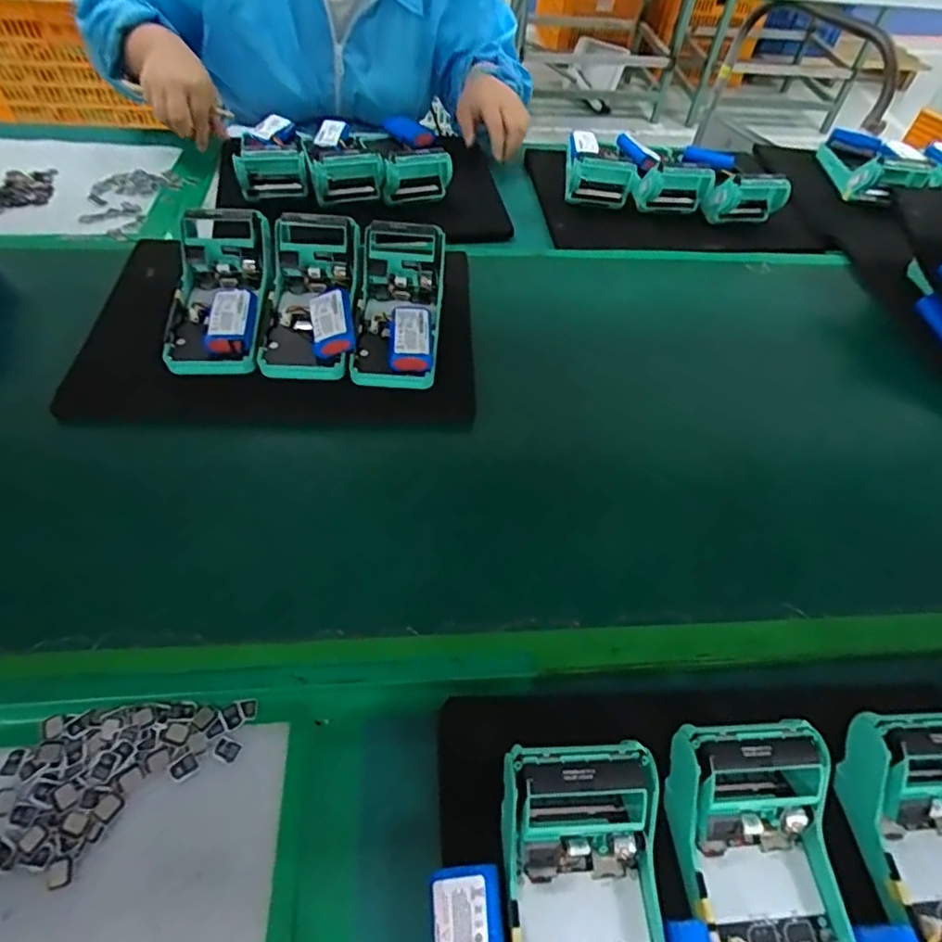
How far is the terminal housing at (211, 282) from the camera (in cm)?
52.8
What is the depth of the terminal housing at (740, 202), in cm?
73.0
